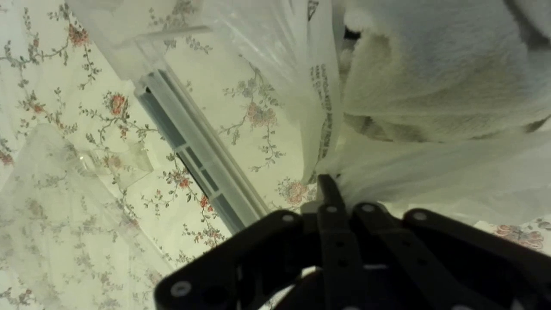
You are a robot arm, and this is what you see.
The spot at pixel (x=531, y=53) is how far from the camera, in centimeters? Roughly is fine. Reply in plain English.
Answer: The spot at pixel (x=531, y=53) has a depth from the camera of 14 centimeters.
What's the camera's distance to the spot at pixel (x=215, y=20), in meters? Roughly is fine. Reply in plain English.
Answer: The estimated depth of the spot at pixel (x=215, y=20) from the camera is 0.19 meters.
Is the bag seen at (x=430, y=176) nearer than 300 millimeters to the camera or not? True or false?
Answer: true
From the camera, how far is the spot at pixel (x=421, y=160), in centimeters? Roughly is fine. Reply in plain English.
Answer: The depth of the spot at pixel (x=421, y=160) is 16 centimeters.
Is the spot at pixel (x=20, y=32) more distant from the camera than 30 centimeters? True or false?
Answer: true
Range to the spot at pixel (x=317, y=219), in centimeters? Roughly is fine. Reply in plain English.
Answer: Measured from the camera, the spot at pixel (x=317, y=219) is 12 centimeters away.
